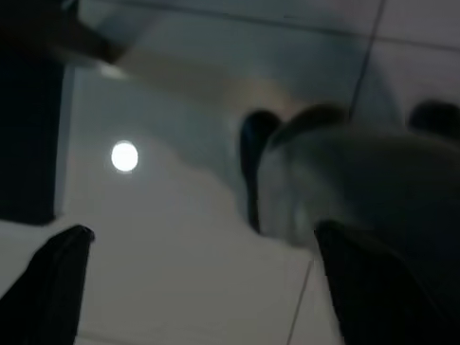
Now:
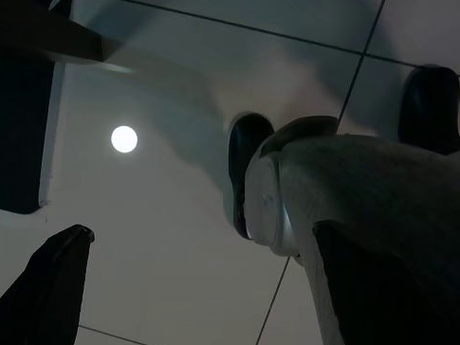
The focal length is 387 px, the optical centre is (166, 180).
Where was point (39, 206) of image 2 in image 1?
[54, 216]
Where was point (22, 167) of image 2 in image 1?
[35, 178]
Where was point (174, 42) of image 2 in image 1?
[181, 41]
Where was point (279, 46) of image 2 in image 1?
[285, 38]
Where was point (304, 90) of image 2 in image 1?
[314, 79]
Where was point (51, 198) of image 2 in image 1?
[67, 209]
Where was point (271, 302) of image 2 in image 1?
[297, 298]
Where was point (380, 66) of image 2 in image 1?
[388, 49]
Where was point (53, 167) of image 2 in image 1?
[67, 176]
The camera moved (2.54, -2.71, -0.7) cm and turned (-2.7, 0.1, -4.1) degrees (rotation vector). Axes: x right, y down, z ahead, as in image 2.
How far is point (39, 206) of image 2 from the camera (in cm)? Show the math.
In image 1: (54, 216)
Lens distortion: small
With the camera's turn undone = (54, 216) rotated by (2.7, -0.1, 4.1) degrees = (52, 190)
Disparity in y = 190 - 206 = -16 px
Pixels from centre = 190 - 180 = 10 px
Depth = (focal length * move down - pixels from centre * move ahead) / disparity = (387 * (-2.71) - 10 * (-0.7)) / (-16) = (-1048.77 - (-7)) / (-16) = -1041.77 / (-16) = 65.1 cm
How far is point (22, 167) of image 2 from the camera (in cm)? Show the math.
In image 1: (35, 178)
Lens distortion: small
With the camera's turn undone = (35, 178) rotated by (2.7, -0.1, 4.1) degrees = (35, 150)
Disparity in y = 150 - 167 = -17 px
Pixels from centre = 150 - 180 = -30 px
Depth = (focal length * move down - pixels from centre * move ahead) / disparity = (387 * (-2.71) - (-30) * (-0.7)) / (-17) = (-1048.77 - 21) / (-17) = -1069.77 / (-17) = 62.9 cm
